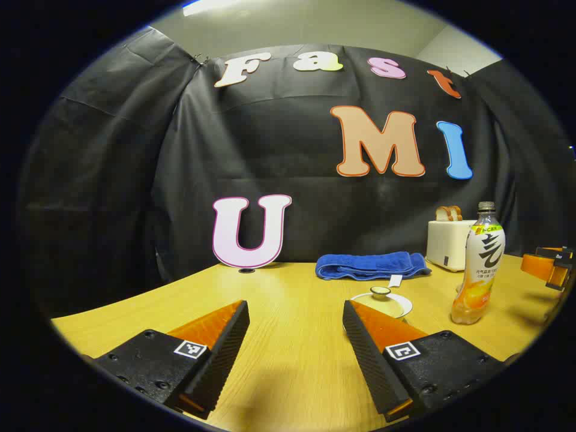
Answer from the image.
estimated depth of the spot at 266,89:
717 mm
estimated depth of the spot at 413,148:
600 mm
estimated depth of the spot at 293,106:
682 mm
